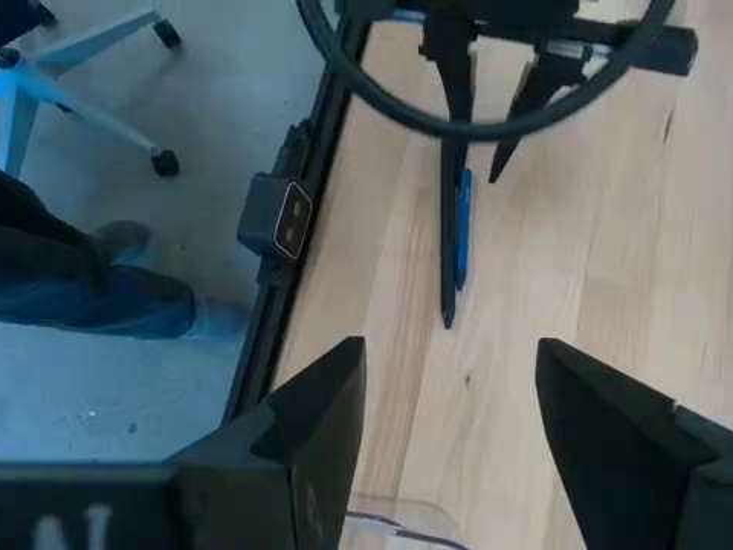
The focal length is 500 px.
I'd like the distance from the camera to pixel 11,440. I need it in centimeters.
115.1 centimeters

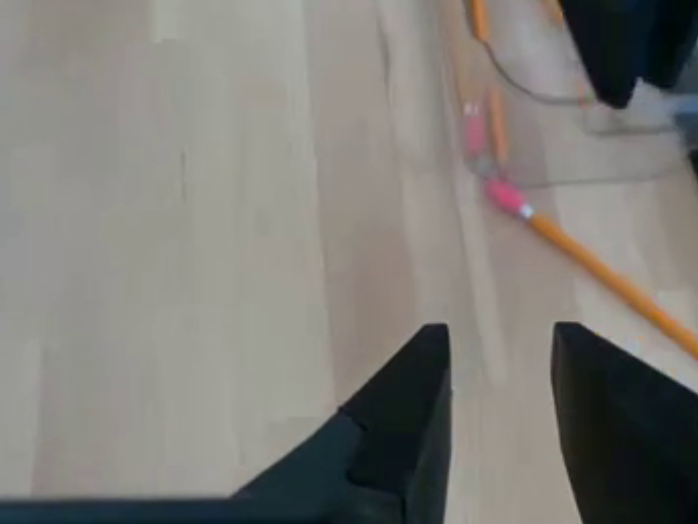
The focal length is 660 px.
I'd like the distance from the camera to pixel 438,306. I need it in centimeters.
36.4 centimeters

